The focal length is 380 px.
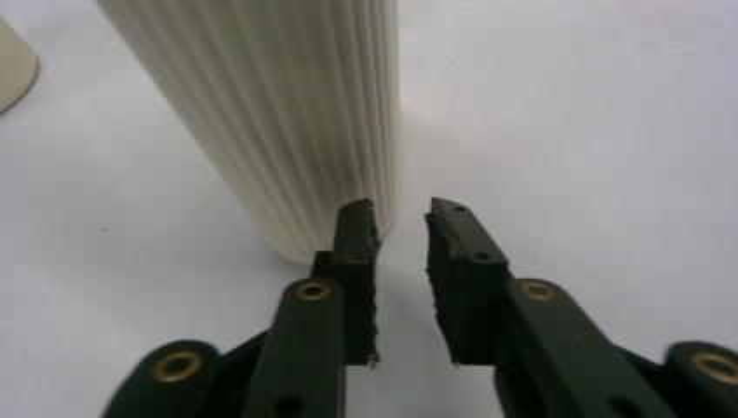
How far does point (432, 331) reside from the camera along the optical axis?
0.124 meters

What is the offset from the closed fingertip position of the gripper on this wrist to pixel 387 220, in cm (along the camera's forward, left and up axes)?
(2.5, 0.2, 0.2)

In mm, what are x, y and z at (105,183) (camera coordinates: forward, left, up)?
(169, 118, 11)

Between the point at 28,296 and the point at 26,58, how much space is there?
14.5cm

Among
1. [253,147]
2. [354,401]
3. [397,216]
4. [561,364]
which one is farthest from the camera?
[397,216]

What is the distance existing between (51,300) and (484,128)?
18.6 centimetres

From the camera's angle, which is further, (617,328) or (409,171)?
(409,171)

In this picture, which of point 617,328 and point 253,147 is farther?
point 617,328

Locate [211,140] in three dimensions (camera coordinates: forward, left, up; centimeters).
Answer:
(9.3, 3.9, 1.7)

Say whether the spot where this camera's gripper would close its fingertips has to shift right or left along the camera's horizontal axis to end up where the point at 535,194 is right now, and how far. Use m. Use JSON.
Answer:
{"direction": "right", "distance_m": 0.056}

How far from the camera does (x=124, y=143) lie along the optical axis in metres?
0.181

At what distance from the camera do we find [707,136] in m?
0.153

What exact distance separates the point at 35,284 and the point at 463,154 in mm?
178

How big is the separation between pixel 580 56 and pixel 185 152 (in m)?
0.194

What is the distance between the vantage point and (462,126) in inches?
6.58

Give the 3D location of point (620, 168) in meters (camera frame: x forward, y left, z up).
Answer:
(0.149, -0.100, 0.016)

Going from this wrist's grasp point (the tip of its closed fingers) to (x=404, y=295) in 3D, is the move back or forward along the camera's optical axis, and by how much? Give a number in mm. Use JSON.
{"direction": "forward", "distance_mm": 19}

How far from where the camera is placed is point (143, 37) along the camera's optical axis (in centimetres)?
7.1

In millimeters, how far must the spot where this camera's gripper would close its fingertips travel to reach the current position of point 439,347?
42

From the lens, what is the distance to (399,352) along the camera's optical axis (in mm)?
122

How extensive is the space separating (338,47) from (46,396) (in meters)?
0.148

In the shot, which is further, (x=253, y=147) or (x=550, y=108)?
(x=550, y=108)

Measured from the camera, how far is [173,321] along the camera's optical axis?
0.134 meters

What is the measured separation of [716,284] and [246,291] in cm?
15.9

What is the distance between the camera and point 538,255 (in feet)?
0.439

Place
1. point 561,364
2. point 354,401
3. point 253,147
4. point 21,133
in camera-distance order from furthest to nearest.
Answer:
point 21,133 → point 354,401 → point 253,147 → point 561,364

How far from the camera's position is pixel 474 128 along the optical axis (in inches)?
6.53
